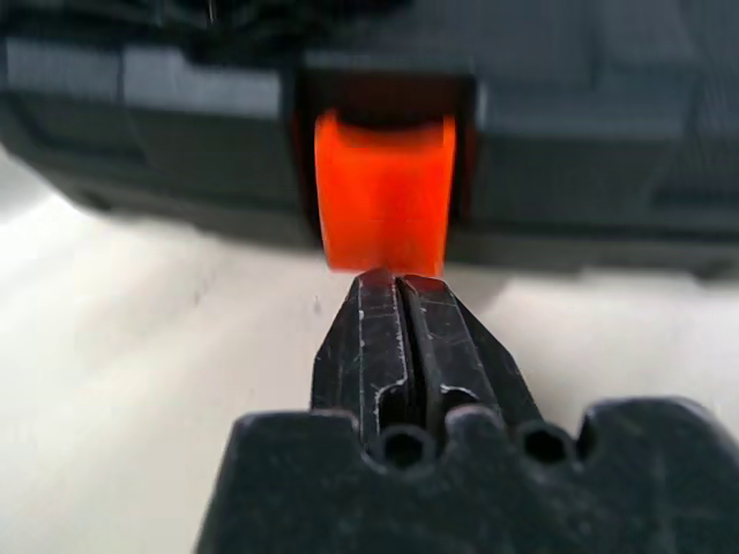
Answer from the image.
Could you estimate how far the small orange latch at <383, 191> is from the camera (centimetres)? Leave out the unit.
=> 9.7
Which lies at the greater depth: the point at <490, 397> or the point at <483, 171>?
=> point at <483, 171>
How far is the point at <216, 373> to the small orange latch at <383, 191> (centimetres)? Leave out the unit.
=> 6.9
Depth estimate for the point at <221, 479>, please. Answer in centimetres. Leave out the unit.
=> 5.5
